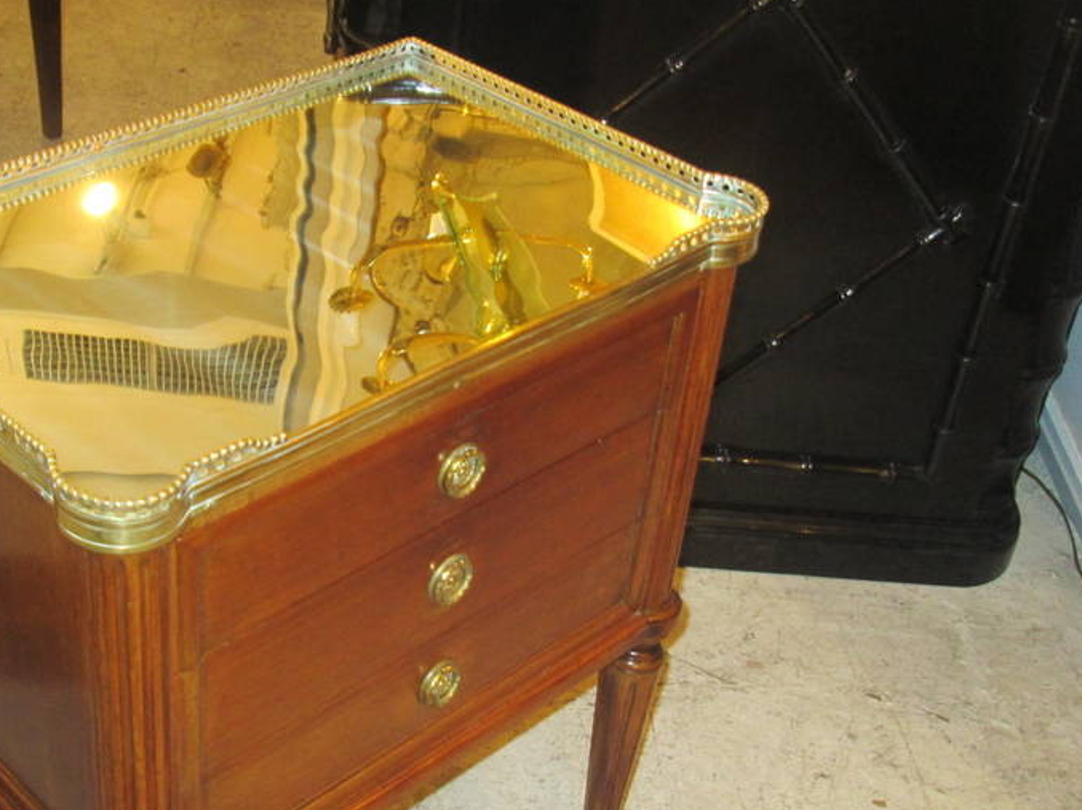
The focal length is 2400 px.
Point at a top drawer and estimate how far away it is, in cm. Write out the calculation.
Position in the image: (417, 465)
Edges: (200, 596), (667, 339)
Apparent size = √((667 - 200)² + (596 - 339)²) = 533 px
Actual size ≈ 36.9 cm
Distance from the camera = focal length × actual size / apparent size = 2400 × 36.9 / 533 = 166.2 cm
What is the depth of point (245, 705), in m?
1.651
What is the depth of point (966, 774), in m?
2.369
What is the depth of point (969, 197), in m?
2.349
